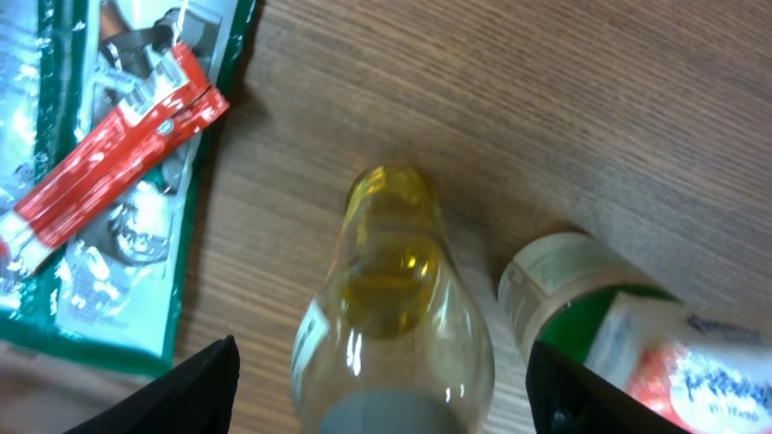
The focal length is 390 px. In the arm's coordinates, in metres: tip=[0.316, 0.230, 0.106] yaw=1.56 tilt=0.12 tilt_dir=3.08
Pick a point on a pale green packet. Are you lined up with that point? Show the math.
Pale green packet: at (92, 312)
Spot straight below the gripper: (382, 213)
Error right in the picture ≈ -0.162 m
Error up in the picture ≈ -0.057 m
Picture right, in the arm's axes = (cos(yaw), sin(yaw)) = (cos(1.56), sin(1.56)) = (0.011, 1.000)
Picture up, in the arm's axes = (-sin(yaw), cos(yaw)) = (-1.000, 0.011)
Move = error right × picture right + error up × picture up = -0.162 × (0.011, 1.000) + (-0.057) × (-1.000, 0.011) = (0.055, -0.163) m
New position = tip + move = (0.316, 0.230) + (0.055, -0.163) = (0.371, 0.067) m
Distance to move = √(0.055² + (-0.163)²) = 0.172 m
Lined up (within 0.02 m)? 0.172 ≥ 0.02, so no
